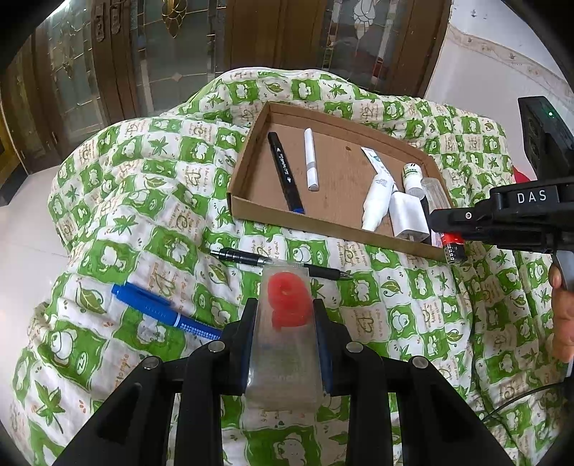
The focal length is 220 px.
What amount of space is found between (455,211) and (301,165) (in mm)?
199

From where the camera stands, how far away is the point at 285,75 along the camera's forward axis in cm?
26.0

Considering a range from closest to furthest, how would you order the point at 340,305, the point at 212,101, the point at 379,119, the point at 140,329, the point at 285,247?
1. the point at 140,329
2. the point at 340,305
3. the point at 285,247
4. the point at 212,101
5. the point at 379,119

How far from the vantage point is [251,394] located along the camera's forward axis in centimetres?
6.8

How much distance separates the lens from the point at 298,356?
0.287 ft

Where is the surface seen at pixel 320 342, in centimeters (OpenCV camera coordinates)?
(1.5, 4.0, 8.5)

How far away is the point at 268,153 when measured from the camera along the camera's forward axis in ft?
0.91

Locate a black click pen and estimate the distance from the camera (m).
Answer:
(252,258), 0.210 m

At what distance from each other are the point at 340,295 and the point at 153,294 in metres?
0.17

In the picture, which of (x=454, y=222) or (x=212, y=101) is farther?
(x=212, y=101)

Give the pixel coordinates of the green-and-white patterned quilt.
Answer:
[144, 221]

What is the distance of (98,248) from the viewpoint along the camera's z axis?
12.2 centimetres

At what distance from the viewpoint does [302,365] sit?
3.29 inches

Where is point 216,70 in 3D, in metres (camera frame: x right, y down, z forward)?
(-0.323, -0.841, 0.765)

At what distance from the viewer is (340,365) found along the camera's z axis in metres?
0.07

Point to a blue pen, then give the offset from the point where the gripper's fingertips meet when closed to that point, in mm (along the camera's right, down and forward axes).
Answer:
[158,310], offset (-81, 6, -9)

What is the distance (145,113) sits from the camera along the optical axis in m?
0.90

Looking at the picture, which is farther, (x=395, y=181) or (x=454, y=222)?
(x=395, y=181)

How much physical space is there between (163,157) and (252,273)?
178 mm

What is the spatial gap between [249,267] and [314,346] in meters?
0.14
